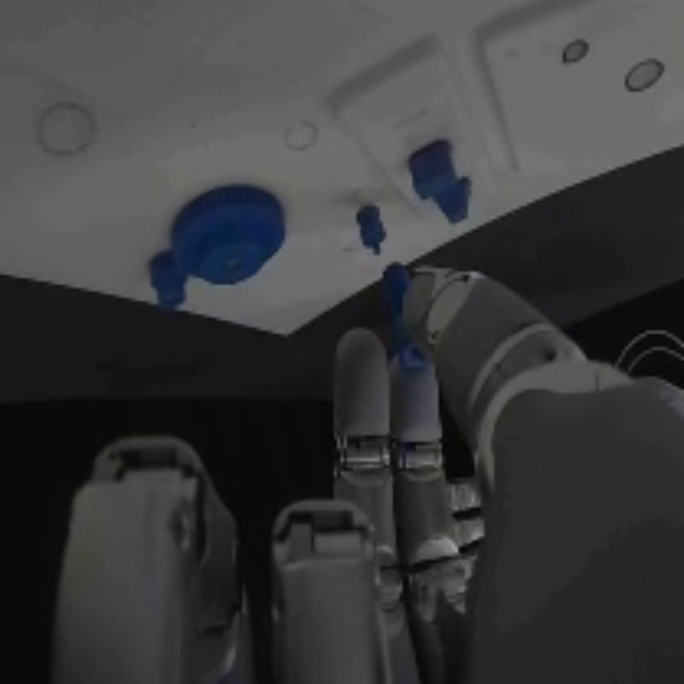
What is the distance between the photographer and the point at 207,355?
396 mm

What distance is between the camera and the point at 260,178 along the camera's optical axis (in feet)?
0.747

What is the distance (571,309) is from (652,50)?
460 millimetres

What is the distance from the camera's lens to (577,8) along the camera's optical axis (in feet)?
0.507

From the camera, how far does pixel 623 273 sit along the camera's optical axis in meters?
0.497

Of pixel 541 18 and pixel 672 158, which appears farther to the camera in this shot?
pixel 672 158

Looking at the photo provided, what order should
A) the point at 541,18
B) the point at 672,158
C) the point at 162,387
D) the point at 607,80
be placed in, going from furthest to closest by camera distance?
the point at 162,387 > the point at 672,158 > the point at 607,80 > the point at 541,18

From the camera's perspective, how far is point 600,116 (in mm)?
221

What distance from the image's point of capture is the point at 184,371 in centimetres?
40.7

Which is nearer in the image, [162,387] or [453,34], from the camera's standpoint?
[453,34]

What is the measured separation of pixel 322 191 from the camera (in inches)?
9.86

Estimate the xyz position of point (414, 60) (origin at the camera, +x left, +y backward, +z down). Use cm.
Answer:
(-2.4, -18.2, -9.7)

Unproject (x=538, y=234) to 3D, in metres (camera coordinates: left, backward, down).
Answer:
(-0.163, -0.358, -0.081)

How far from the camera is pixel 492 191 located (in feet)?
0.926

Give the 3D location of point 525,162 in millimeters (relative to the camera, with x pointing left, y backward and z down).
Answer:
(-106, -256, -94)

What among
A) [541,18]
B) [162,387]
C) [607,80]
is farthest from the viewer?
[162,387]

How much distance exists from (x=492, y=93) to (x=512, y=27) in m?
0.035

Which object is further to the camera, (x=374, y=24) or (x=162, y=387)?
(x=162, y=387)

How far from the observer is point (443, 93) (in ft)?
0.655

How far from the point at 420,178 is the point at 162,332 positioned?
0.211m

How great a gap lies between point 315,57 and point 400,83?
0.040 metres

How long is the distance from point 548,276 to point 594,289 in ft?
0.453

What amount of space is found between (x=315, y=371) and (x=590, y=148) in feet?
1.170
